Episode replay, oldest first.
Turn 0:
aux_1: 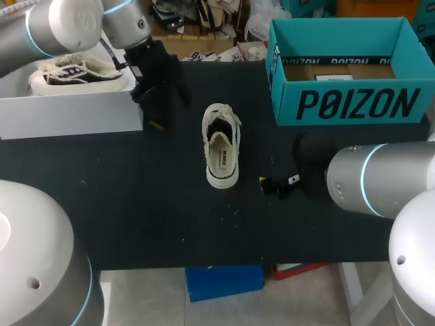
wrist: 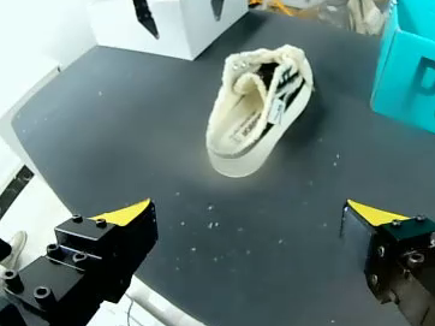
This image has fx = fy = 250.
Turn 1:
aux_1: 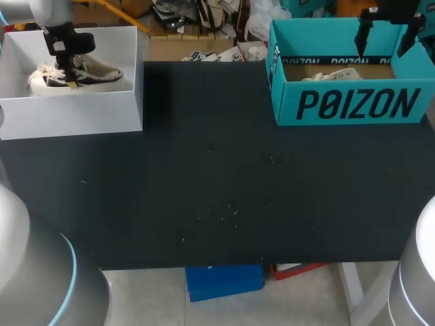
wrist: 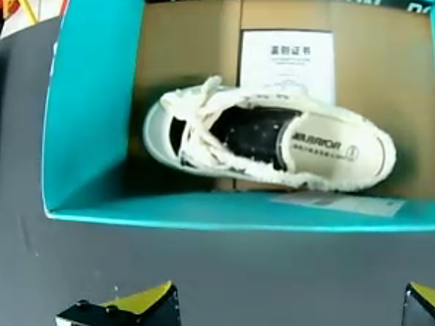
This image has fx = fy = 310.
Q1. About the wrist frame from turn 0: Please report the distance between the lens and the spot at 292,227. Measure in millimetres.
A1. 286 millimeters

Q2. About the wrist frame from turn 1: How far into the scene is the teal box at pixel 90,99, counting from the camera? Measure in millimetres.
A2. 298 millimeters

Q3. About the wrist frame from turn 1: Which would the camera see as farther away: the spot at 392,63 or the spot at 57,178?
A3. the spot at 392,63

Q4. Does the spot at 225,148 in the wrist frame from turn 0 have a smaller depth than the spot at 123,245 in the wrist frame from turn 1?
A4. yes

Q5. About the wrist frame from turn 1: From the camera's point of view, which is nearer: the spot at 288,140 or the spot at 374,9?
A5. the spot at 288,140

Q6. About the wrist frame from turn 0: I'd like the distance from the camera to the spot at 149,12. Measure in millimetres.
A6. 296 millimeters

